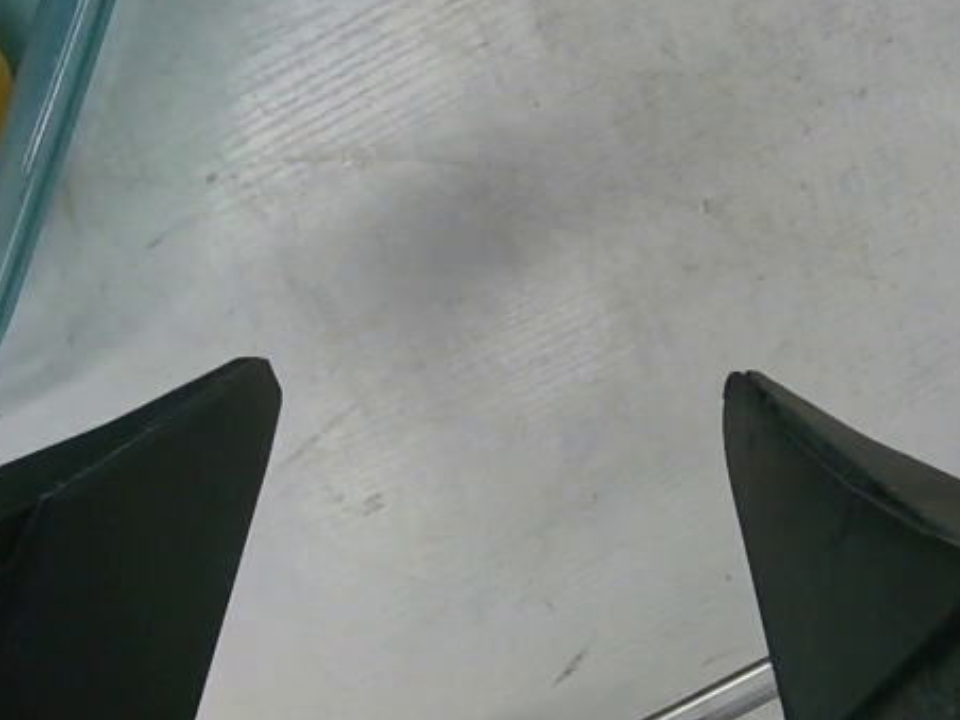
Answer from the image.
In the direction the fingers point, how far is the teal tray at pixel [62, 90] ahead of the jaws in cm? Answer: 8.1
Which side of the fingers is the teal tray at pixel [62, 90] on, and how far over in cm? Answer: left 10.8
